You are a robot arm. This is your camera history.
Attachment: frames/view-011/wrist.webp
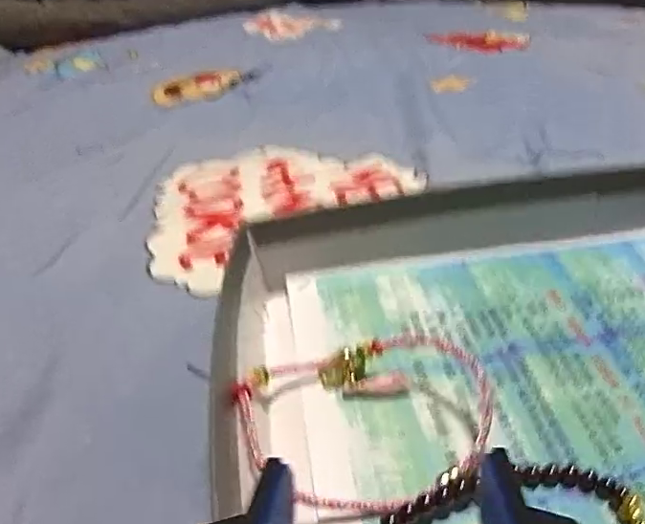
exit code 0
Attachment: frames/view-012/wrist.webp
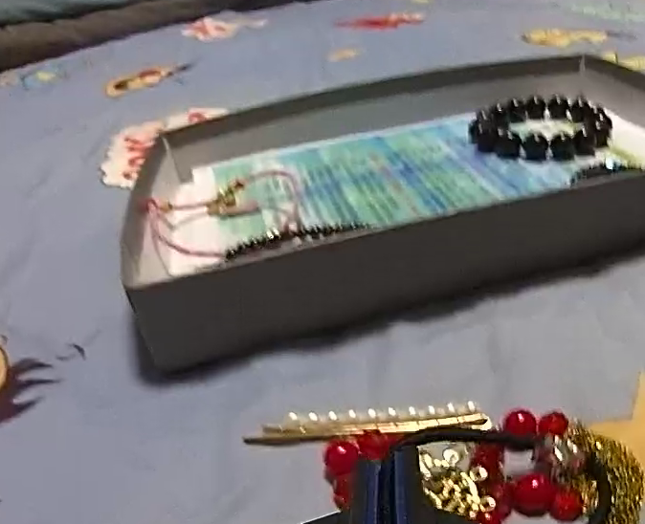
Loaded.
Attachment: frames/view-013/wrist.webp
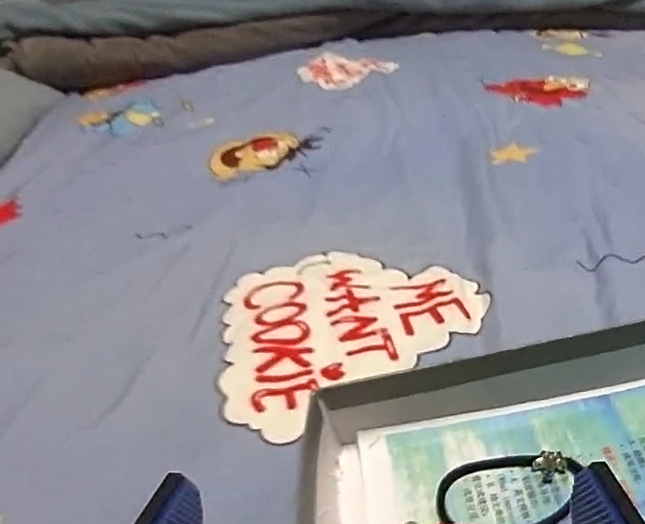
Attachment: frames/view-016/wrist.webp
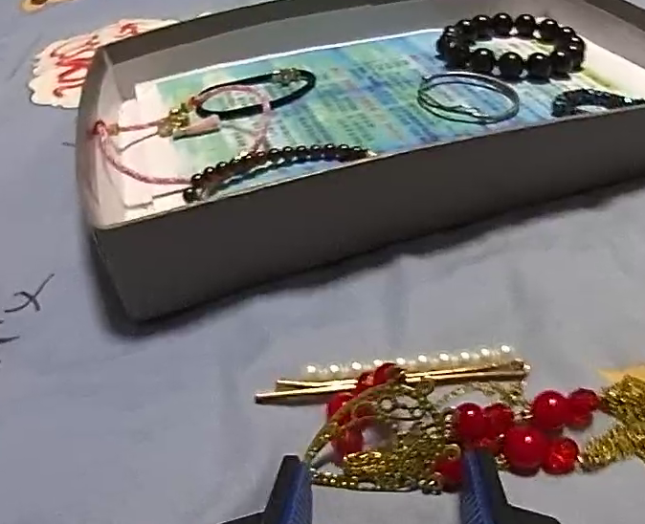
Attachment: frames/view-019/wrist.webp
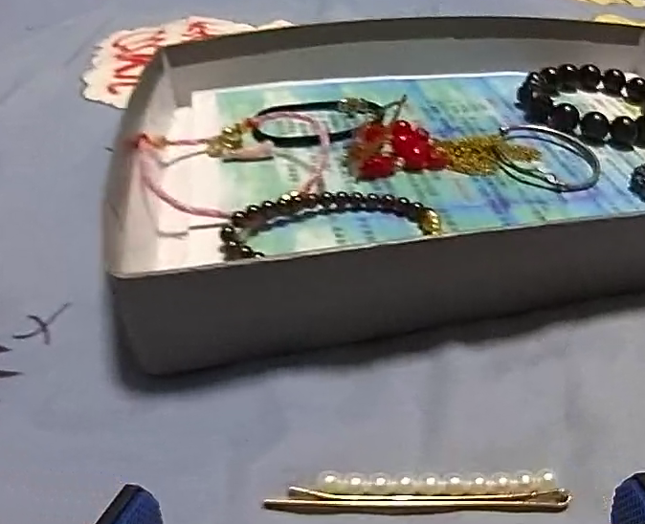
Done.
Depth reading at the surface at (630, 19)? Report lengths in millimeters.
452mm from the camera.
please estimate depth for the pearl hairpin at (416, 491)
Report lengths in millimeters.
Maybe 121mm.
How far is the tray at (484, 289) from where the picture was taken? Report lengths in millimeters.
The depth is 156mm.
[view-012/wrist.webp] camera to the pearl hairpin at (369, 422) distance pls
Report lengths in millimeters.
Looks like 158mm.
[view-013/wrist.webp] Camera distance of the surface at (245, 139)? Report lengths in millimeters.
The camera is 623mm from the surface at (245, 139).
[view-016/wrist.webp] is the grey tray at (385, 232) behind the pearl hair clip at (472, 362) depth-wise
Yes
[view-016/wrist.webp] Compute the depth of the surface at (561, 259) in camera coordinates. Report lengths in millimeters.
The camera is 173mm from the surface at (561, 259).
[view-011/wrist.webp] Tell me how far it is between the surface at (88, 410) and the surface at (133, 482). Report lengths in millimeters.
~41mm
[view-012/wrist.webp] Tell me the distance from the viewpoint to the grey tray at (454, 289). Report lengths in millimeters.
Close to 205mm.
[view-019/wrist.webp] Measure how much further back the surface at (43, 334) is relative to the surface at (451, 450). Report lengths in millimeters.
Looks like 35mm.
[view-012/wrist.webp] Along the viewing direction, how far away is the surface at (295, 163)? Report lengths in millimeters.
Looks like 344mm.
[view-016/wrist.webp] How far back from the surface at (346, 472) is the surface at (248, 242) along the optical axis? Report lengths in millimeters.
Something like 44mm.
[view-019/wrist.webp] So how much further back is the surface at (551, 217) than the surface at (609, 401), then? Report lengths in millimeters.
Depth difference is 69mm.
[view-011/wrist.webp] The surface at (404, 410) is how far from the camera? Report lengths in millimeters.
182mm.
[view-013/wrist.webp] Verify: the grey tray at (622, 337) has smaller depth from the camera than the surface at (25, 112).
Yes
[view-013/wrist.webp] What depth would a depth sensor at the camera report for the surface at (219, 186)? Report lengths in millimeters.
The camera is 533mm from the surface at (219, 186).
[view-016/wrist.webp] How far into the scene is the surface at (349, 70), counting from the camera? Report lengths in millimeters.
I'd say 301mm.
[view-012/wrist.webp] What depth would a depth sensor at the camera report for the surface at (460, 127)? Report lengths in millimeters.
358mm.
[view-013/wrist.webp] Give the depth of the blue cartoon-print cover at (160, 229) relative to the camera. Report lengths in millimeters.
The depth is 472mm.
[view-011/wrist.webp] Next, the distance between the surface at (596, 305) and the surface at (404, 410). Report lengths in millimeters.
Looks like 93mm.
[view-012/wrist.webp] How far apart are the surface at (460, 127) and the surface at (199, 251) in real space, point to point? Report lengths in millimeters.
approx 186mm
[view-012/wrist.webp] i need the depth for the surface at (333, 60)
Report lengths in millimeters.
600mm or so.
